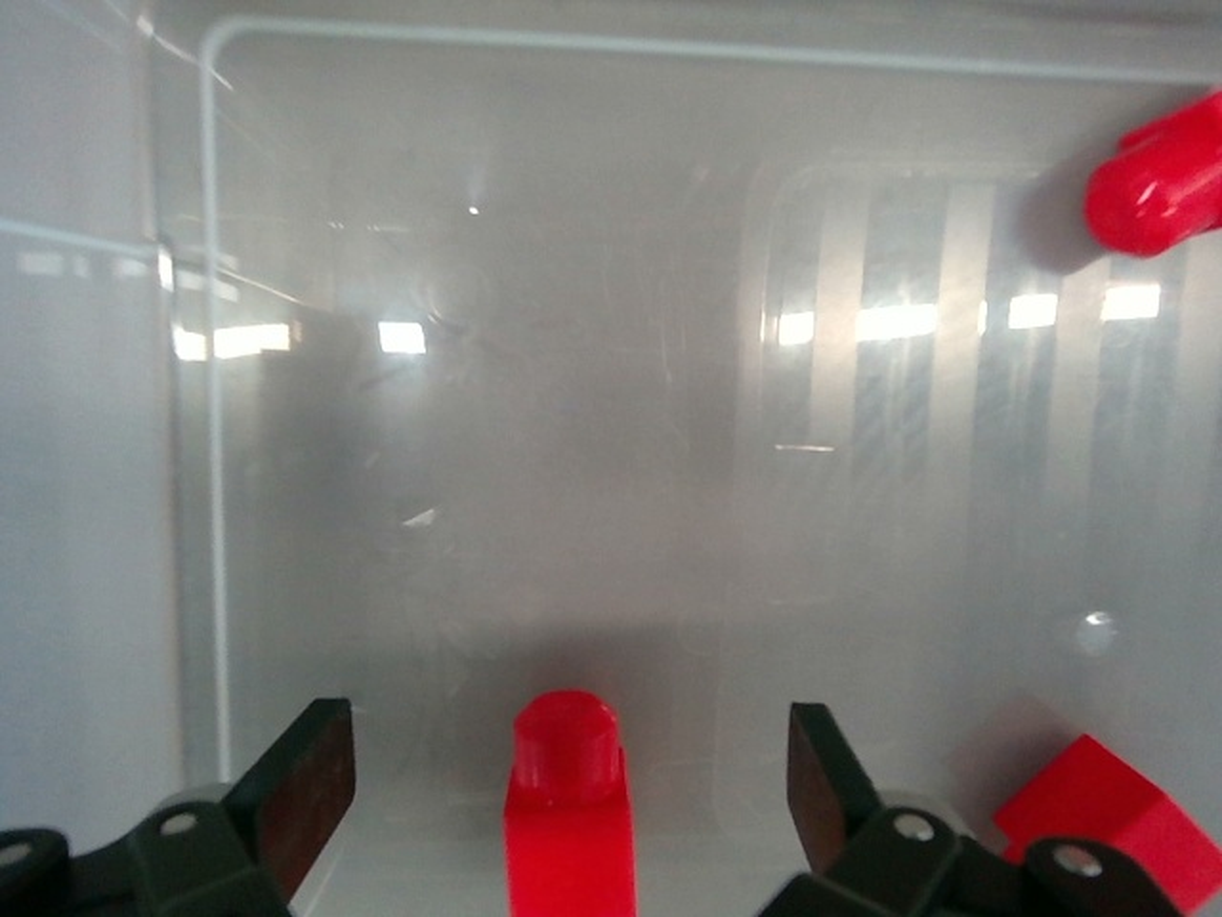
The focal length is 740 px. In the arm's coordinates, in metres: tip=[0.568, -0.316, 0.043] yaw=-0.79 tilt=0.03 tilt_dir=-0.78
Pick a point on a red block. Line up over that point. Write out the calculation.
Red block: at (569, 803)
Going straight down, the gripper lands at: (573, 703)
Error right in the image ~ -0.001 m
Error up in the image ~ -0.020 m
Image right, in the arm's axes = (cos(yaw), sin(yaw)) = (cos(-0.79), sin(-0.79)) = (0.704, -0.710)
Image up, in the arm's axes = (-sin(yaw), cos(yaw)) = (0.710, 0.704)
Move = error right * image right + error up * image up = -0.001 * (0.704, -0.710) + (-0.020) * (0.710, 0.704) = (-0.015, -0.013) m
Target = tip + move = (0.568, -0.316) + (-0.015, -0.013) = (0.553, -0.329) m
Length of the move = sqrt((-0.015)**2 + (-0.013)**2) = 0.01985 m
Lined up to begin with (within 0.02 m)? 0.01985 < 0.02, so yes
